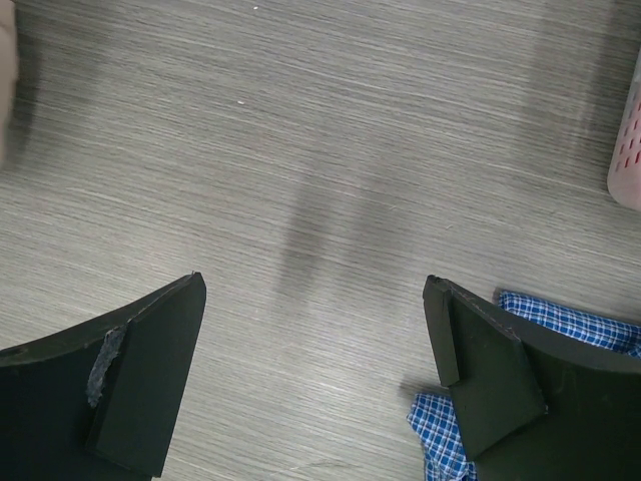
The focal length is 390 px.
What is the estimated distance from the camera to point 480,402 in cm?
10.2

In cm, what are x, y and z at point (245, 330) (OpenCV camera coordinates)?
(-5.3, 6.3, 27.2)

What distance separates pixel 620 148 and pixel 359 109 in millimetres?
158

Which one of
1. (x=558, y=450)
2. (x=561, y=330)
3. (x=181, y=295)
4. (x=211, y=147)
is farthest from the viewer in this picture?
(x=211, y=147)

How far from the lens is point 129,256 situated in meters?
0.277

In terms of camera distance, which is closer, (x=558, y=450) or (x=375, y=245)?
(x=558, y=450)

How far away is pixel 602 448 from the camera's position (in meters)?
0.062

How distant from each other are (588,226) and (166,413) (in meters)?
0.264

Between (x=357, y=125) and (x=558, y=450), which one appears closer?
(x=558, y=450)

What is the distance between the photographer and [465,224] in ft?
0.845

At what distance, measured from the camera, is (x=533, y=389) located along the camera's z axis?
0.077m

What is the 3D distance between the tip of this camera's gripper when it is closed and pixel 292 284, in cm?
12.1

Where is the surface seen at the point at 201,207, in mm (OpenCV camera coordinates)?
(-83, -22, 272)

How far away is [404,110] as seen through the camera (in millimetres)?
258

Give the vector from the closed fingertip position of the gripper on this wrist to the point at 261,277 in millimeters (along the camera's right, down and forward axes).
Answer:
(-39, 7, 121)

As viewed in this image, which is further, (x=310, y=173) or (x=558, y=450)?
(x=310, y=173)

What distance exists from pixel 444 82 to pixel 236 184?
6.05 inches

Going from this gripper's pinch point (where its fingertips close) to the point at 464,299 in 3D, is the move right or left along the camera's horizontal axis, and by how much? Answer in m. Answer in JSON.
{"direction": "right", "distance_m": 0.045}

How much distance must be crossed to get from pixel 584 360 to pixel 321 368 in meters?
0.213

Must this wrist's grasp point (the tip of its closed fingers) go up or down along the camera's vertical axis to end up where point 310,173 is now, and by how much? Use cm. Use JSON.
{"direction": "up", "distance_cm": 6.3}

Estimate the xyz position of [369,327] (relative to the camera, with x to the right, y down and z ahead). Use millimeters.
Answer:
(32, 59, 265)

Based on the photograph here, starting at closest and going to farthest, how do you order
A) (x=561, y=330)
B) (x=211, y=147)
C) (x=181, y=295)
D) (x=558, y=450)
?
(x=558, y=450)
(x=181, y=295)
(x=561, y=330)
(x=211, y=147)

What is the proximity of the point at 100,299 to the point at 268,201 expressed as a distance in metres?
0.141

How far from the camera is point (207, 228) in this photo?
272 mm

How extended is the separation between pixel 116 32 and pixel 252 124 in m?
0.118

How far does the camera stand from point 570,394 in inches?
2.58

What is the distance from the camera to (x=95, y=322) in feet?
0.313
